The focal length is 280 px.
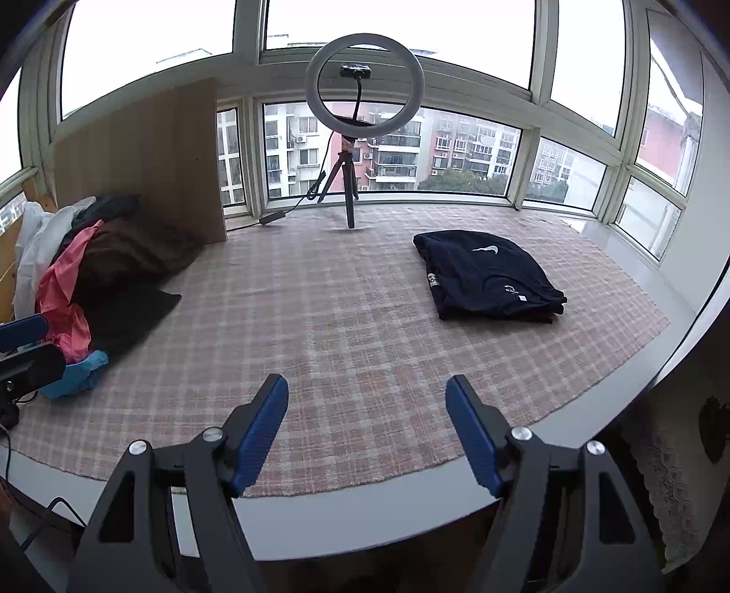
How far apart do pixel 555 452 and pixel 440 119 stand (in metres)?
0.882

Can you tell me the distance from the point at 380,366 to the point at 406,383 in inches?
1.70

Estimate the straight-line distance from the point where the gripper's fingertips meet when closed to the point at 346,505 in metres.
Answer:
0.208

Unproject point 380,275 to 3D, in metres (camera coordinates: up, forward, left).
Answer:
(0.056, 0.529, -0.028)

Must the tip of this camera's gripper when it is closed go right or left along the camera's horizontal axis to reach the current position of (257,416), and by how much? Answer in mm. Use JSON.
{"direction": "left", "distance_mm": 38}

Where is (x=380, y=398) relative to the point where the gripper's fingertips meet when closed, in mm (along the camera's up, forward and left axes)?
(-81, 212, -18)

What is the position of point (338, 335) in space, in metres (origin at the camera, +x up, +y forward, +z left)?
(-0.045, 0.415, 0.040)

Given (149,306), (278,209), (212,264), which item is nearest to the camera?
(149,306)

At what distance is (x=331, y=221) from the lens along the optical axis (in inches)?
27.10

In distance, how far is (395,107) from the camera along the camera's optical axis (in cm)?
64.4

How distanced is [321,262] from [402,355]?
264mm

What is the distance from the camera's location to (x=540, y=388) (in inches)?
13.73

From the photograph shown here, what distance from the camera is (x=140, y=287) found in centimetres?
40.6

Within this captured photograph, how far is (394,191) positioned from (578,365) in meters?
0.700

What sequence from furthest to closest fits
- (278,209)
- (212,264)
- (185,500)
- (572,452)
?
(278,209), (212,264), (185,500), (572,452)

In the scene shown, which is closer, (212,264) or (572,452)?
(572,452)

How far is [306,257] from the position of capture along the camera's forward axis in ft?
1.856

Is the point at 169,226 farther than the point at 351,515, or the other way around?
the point at 169,226

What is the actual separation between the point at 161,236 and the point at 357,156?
561 mm

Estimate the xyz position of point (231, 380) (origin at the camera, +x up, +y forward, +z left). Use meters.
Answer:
(-0.102, 0.343, 0.182)

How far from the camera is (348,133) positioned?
538mm

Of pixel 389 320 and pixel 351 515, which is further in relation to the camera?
pixel 389 320

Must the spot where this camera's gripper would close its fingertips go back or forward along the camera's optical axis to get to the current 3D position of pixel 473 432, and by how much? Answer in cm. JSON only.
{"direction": "back", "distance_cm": 4.5}

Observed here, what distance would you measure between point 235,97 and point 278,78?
0.363 ft

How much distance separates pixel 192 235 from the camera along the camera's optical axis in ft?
1.873

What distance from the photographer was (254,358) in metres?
0.373

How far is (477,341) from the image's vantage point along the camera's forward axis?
415 millimetres
